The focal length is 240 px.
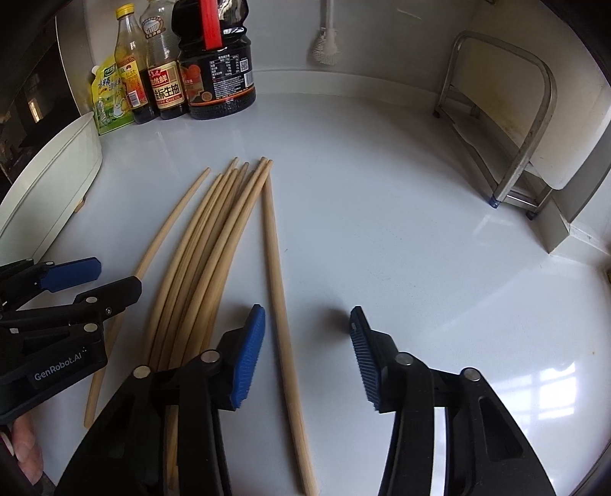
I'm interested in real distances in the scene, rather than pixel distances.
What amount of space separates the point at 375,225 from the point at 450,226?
6.8 centimetres

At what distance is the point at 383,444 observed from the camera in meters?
0.090

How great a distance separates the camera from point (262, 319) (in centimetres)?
11.3

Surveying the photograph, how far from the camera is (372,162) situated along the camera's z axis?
0.203 metres

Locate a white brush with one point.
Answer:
[327,42]

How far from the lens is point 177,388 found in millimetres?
63

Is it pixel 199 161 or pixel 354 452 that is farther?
pixel 199 161

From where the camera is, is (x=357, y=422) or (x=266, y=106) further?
(x=266, y=106)

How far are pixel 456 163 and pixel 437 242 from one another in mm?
138

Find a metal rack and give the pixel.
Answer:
(508, 126)

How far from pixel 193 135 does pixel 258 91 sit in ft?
0.489

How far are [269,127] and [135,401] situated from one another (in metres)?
0.274

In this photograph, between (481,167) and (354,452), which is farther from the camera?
(481,167)

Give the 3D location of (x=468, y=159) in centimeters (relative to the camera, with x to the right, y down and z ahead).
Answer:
(20.4, -12.7, 22.5)

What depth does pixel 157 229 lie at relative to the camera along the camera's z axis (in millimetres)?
160

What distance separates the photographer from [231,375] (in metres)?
0.070

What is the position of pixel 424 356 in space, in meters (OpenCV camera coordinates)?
(0.068, 0.056, 0.116)

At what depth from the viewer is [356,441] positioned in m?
0.092

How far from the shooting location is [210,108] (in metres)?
0.245
